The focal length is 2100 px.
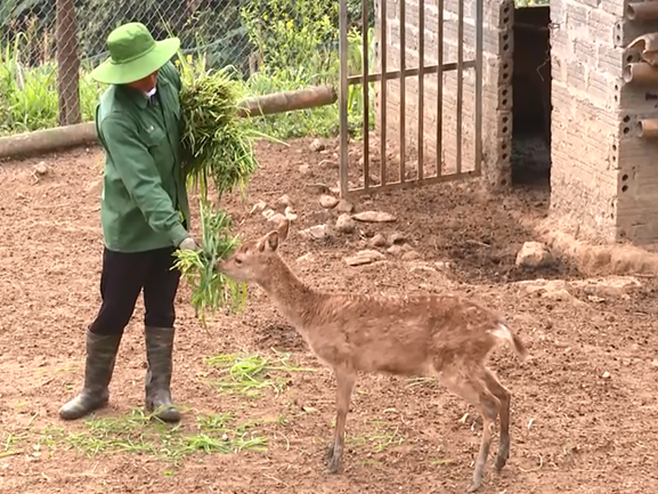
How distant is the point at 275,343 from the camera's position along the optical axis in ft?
39.8

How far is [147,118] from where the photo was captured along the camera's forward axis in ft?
32.4

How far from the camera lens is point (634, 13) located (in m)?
13.7

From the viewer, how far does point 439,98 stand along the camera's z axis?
1638cm

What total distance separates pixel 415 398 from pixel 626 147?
3.97 metres

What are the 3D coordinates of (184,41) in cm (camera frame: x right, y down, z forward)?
(-156, -221, 2266)

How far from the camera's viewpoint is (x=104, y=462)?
31.9 feet

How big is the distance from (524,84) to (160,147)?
915 centimetres

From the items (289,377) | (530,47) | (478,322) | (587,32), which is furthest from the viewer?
(530,47)

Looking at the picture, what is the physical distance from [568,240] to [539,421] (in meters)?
4.93

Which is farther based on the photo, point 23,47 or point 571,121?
point 23,47

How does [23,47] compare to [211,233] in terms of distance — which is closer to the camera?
[211,233]

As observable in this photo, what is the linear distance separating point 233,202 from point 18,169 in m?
2.27

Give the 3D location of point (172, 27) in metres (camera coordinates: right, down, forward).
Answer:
(-1.64, -2.30, 22.10)

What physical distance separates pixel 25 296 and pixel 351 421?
3.80 metres

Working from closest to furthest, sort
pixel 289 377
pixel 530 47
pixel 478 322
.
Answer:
pixel 478 322 → pixel 289 377 → pixel 530 47

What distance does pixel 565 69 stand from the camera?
15.3m

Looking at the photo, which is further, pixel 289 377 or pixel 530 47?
pixel 530 47

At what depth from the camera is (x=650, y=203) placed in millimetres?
14448

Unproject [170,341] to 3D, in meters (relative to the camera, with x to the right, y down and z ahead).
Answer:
(-0.79, 0.47, 10.48)

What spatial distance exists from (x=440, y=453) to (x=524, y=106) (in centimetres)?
952

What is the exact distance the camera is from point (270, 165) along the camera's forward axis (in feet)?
60.2

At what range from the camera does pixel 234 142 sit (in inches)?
418
